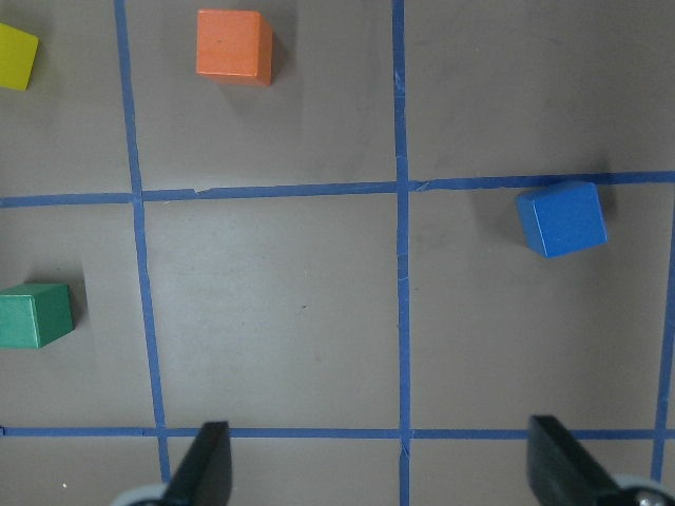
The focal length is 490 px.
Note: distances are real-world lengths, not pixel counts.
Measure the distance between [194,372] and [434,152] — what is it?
309 mm

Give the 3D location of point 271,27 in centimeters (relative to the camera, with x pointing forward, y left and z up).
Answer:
(41.9, 5.8, 19.3)

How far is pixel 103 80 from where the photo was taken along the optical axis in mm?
438

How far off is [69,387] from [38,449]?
8.3 cm

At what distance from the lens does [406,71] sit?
417 mm

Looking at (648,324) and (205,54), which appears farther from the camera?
(648,324)

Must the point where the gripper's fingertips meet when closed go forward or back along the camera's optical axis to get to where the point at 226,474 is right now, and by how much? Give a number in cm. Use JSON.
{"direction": "back", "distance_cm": 2.0}

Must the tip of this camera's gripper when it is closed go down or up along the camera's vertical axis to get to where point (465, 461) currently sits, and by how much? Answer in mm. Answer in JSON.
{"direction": "down", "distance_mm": 144}

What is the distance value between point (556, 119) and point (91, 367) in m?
0.49

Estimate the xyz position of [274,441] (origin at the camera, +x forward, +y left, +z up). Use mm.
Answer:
(487, 64, -187)

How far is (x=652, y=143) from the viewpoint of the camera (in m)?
0.41

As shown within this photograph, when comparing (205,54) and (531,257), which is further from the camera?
(531,257)

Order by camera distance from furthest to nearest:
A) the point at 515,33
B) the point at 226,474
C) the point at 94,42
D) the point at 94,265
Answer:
the point at 94,265, the point at 94,42, the point at 515,33, the point at 226,474

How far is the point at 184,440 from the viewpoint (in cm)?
49.5

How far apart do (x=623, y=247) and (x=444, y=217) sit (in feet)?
0.52

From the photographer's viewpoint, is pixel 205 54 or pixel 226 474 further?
pixel 205 54

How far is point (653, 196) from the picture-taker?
16.47 inches

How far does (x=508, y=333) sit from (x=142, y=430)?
373 millimetres

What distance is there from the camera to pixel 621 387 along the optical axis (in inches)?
17.71

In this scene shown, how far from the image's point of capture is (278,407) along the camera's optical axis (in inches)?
18.92

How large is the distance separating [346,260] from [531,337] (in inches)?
7.19

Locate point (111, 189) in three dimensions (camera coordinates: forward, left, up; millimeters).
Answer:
(456, 212, 59)

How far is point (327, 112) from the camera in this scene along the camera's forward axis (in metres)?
0.43

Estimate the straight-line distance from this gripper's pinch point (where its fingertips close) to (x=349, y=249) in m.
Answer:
0.29

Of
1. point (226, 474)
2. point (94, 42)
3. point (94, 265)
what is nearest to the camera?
point (226, 474)

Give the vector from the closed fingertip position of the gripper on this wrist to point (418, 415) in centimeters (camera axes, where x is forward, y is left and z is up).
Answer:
(31.0, -6.3, -9.9)

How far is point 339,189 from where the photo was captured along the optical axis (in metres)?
0.44
